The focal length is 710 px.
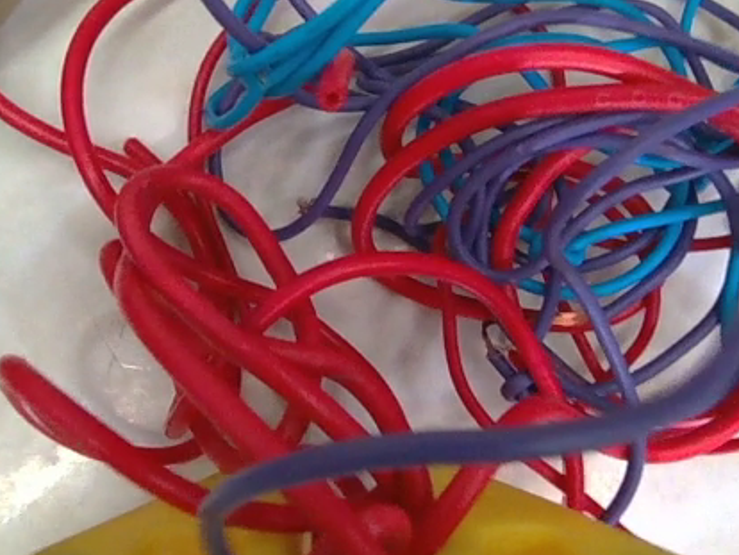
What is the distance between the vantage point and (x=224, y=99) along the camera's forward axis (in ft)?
0.311

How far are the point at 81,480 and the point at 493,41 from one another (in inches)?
3.09

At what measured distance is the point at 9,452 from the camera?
92 mm

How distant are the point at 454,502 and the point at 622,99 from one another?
4.6 cm

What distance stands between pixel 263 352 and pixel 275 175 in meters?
0.042

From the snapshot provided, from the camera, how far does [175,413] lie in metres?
0.094

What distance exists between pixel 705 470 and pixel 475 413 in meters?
0.040

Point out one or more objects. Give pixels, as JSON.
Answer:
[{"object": "cables", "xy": [506, 216]}]

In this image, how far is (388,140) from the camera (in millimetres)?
85

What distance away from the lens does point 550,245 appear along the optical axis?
86 mm

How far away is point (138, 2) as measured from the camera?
9.9cm

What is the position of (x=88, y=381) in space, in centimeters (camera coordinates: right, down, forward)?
(-3.8, 1.4, 9.5)

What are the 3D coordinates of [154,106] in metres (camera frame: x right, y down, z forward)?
(-0.031, -0.025, 0.099)

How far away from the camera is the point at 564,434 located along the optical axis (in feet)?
0.166

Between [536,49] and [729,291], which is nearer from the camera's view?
[536,49]

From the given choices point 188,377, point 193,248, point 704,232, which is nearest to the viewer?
point 188,377

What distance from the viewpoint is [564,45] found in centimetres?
7.7

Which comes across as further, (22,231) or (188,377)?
(22,231)
